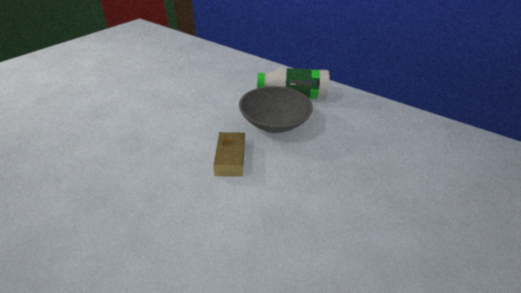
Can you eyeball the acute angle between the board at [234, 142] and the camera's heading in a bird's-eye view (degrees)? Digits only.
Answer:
1
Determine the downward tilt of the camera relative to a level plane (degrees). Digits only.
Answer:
41
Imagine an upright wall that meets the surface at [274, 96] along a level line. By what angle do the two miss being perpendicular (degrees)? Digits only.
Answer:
51
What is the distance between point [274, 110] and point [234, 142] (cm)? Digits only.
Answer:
11.0
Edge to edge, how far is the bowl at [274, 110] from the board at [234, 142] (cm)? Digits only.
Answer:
1.6
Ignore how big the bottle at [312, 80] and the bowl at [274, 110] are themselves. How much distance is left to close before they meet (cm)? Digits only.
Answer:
1.1
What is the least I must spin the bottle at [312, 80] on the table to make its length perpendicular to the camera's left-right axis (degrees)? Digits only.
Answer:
87
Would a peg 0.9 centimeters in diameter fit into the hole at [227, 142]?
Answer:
Yes.
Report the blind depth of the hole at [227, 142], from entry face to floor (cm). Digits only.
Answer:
0.5
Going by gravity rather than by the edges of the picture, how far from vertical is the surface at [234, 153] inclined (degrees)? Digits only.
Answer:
90
